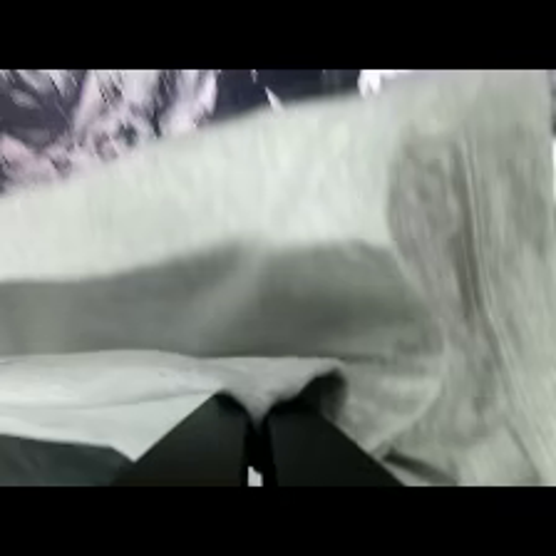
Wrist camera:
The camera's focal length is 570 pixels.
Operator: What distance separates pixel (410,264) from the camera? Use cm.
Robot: 23.9cm
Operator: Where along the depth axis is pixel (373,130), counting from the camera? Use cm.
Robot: 22.9cm
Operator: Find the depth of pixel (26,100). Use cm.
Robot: 31.1cm
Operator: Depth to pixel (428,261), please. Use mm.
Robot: 239mm
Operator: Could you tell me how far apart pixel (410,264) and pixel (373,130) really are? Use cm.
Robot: 5.7cm
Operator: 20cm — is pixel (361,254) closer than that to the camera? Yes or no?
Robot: no
